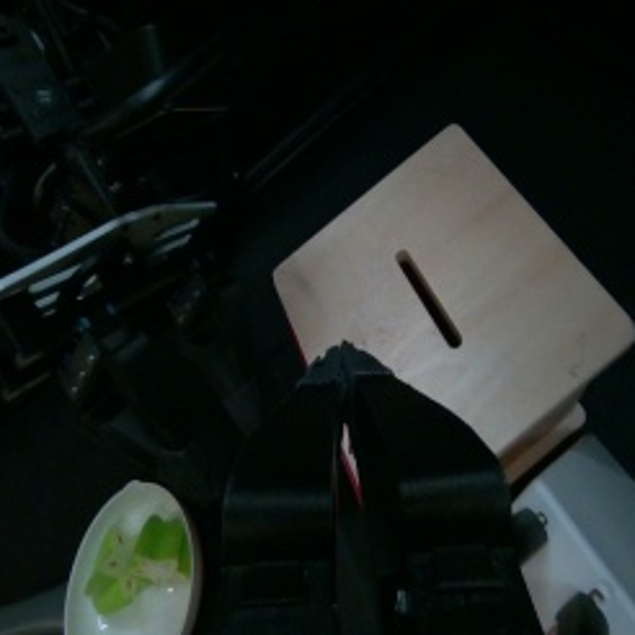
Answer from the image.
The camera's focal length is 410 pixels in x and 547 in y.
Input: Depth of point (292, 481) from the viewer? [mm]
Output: roughly 75 mm
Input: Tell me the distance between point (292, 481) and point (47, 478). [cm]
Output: roughly 44.2 cm
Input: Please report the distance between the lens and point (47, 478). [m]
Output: roughly 0.411 m
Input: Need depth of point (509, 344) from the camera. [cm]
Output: roughly 21.2 cm
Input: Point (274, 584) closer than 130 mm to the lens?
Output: yep
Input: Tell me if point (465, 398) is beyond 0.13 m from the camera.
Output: yep
